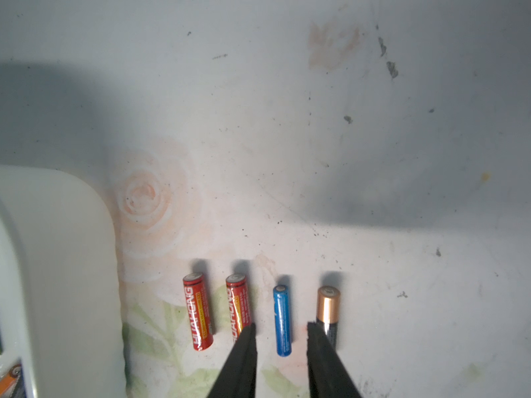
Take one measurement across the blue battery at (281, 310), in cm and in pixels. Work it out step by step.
Real size ≈ 4.6 cm
Edge pixels: (280, 284), (284, 356)
Size in pixels = √((284 − 280)² + (356 − 284)²) = 72 px
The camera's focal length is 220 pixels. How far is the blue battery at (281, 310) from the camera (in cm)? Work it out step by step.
Depth = focal length × real size / size in pixels = 220 × 4.6 / 72 = 14.1 cm
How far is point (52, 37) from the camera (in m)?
0.148
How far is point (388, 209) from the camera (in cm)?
13.5
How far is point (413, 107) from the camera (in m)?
0.125
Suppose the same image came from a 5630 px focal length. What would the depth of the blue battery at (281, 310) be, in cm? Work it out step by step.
Depth = focal length × real size / size in pixels = 5630 × 4.6 / 72 = 359.7 cm
